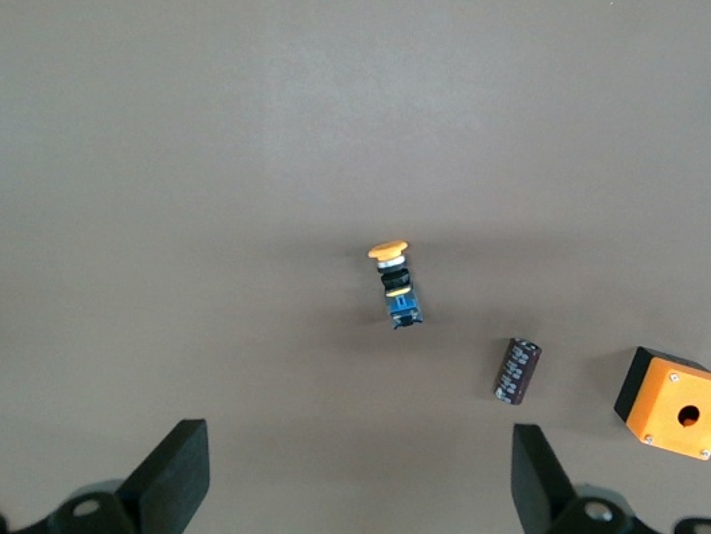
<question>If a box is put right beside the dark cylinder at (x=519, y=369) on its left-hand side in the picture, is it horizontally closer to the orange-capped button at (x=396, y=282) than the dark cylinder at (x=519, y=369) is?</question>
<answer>yes</answer>
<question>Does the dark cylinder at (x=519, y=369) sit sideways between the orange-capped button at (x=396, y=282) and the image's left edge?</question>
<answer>no</answer>
